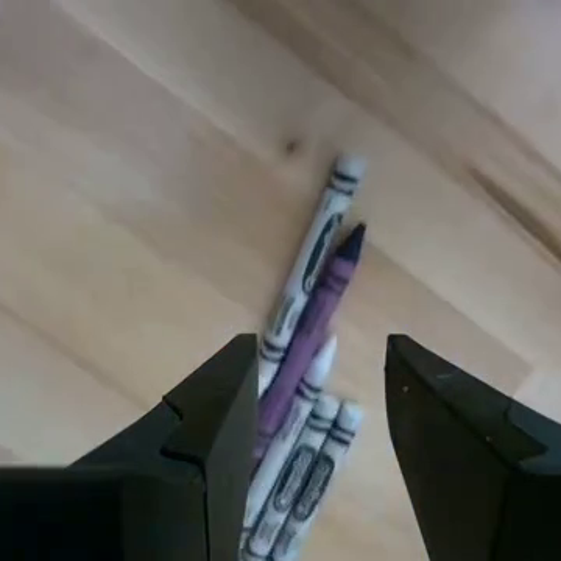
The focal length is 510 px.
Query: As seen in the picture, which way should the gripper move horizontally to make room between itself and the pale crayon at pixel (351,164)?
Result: left
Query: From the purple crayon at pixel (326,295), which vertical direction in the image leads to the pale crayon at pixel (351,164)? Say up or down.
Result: up
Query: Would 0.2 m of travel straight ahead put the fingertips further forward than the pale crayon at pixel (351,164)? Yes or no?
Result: yes
